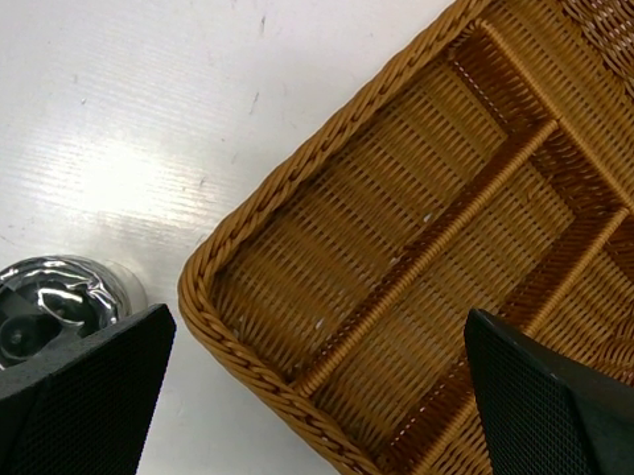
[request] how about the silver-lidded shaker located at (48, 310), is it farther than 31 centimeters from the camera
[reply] No.
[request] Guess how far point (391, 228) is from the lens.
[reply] It's roughly 36.7 centimeters from the lens.
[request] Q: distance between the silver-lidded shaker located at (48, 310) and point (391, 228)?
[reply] roughly 22.5 centimeters
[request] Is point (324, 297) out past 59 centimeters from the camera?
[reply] No.
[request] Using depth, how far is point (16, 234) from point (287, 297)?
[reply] ~17.1 centimeters
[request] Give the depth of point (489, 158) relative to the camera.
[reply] It's about 38.7 centimeters away.
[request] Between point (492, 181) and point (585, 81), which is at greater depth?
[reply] I'd go with point (585, 81).
